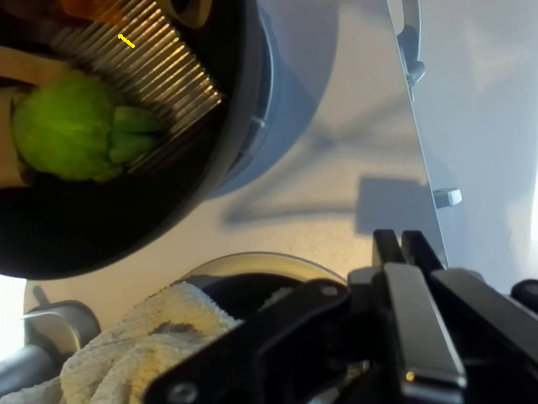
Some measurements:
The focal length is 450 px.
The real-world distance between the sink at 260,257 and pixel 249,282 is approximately 15 mm.
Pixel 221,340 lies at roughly 94 mm from the camera.
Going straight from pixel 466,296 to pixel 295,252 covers 132 mm.
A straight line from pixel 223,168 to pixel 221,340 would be 87 mm long.
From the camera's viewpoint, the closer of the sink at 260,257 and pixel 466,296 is pixel 466,296.
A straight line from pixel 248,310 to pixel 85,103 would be 130 mm long.
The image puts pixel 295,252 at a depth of 240 mm.
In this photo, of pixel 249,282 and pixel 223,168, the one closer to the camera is pixel 223,168.
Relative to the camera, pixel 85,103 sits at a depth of 200 mm.
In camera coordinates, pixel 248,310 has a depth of 248 mm.
